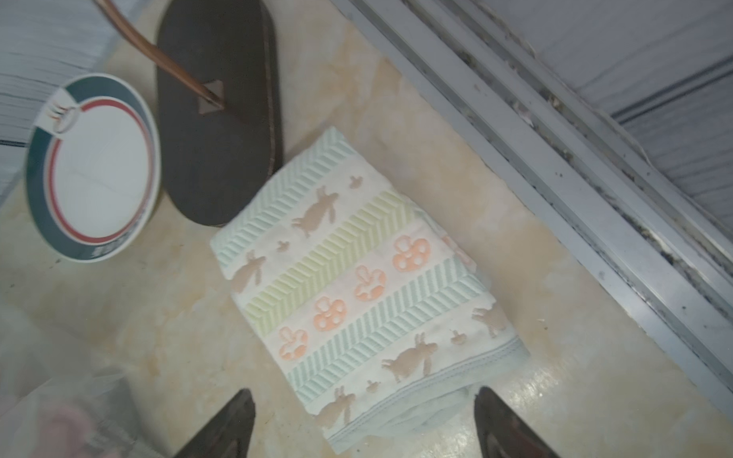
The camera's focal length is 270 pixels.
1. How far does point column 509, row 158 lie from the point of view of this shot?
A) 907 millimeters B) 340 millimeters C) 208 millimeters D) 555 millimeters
C
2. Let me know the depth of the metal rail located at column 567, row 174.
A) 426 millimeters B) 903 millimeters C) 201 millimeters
C
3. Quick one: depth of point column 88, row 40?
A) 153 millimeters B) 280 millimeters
B
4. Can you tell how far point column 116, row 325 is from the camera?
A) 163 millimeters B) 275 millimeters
B
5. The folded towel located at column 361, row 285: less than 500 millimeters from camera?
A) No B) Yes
B
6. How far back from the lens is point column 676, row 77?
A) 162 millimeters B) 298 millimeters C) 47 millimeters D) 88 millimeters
A
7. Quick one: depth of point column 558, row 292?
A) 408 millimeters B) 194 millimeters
B
